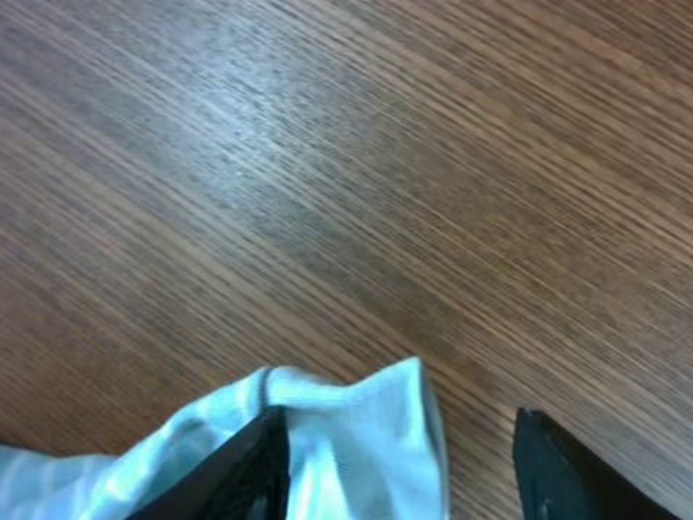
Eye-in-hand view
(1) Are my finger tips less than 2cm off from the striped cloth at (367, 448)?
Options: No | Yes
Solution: No
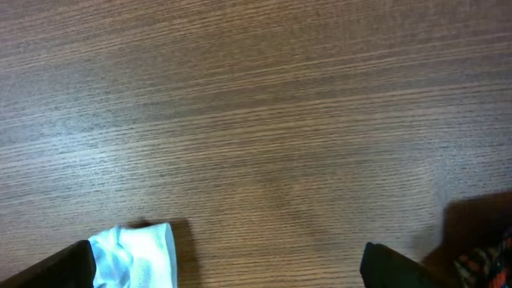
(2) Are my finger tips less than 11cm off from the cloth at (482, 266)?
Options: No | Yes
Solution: No
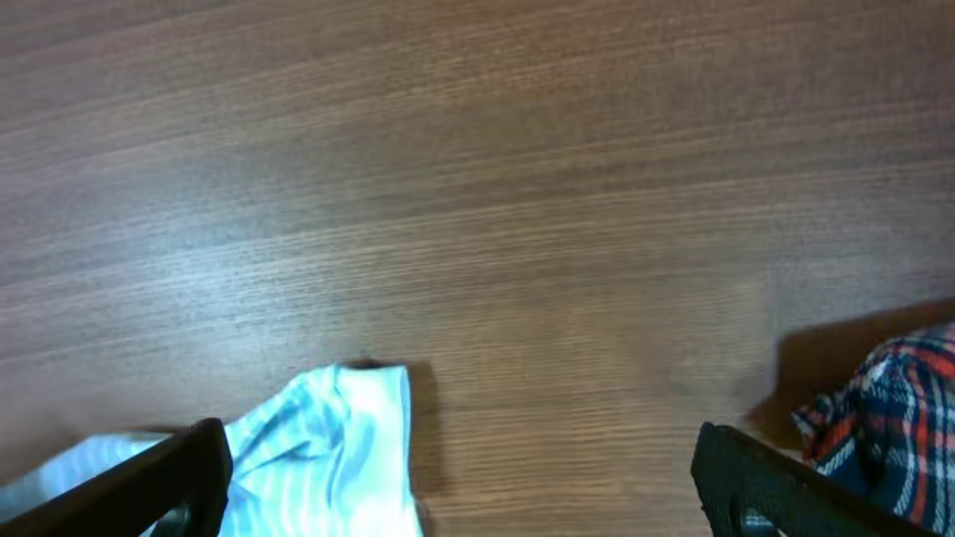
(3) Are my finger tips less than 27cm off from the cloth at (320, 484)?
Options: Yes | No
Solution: Yes
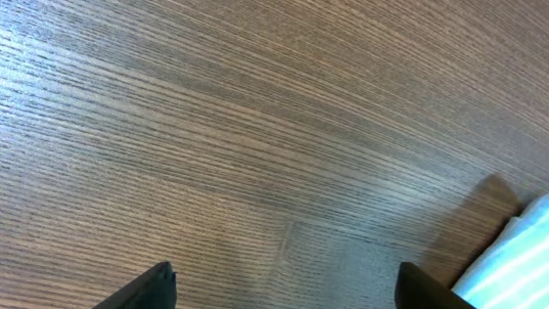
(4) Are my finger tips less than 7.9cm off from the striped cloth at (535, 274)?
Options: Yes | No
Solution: No
